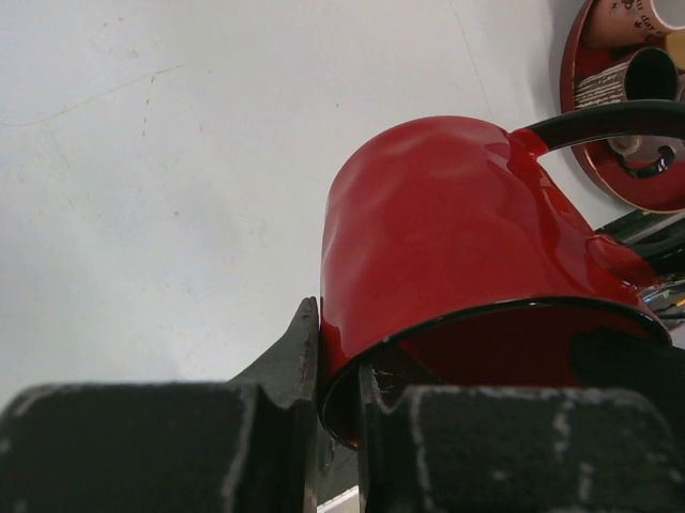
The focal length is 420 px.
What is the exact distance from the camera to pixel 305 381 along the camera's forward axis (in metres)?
0.079

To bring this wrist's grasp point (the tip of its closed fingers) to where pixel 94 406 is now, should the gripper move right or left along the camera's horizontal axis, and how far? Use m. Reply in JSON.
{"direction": "left", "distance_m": 0.018}

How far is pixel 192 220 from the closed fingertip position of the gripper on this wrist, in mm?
270

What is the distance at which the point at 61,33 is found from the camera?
0.330 metres

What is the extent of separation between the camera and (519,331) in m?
0.145

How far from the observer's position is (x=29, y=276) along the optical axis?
345mm

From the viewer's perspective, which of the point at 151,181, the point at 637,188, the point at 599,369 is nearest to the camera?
the point at 599,369

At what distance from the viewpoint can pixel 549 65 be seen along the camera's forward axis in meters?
0.460

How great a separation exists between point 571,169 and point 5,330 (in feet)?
1.928

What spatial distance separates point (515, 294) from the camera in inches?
3.34

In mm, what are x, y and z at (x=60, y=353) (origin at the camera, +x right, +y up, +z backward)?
(-248, -81, -359)

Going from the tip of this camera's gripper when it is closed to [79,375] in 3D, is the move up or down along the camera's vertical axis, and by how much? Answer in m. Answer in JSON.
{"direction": "down", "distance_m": 0.085}

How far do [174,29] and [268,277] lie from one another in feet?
0.755

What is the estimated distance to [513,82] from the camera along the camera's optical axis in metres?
0.450

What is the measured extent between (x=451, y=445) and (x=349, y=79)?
41.3 cm

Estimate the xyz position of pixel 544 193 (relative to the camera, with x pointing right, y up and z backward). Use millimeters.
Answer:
(51, 17, -107)

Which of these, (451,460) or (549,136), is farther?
(549,136)

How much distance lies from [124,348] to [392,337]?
0.358 metres

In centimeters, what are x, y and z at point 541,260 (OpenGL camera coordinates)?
(4.2, 0.0, -9.0)

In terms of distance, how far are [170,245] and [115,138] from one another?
0.328ft

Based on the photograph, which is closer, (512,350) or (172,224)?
(512,350)

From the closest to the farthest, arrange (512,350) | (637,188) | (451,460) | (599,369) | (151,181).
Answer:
1. (451,460)
2. (599,369)
3. (512,350)
4. (151,181)
5. (637,188)

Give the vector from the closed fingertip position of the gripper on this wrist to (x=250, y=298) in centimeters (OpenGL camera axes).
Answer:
(-8.9, -1.9, -25.0)

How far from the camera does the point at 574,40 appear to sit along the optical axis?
0.444 metres

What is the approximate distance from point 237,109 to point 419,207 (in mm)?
316

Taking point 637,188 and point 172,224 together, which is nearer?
point 172,224

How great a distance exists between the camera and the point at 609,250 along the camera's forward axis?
0.095 m
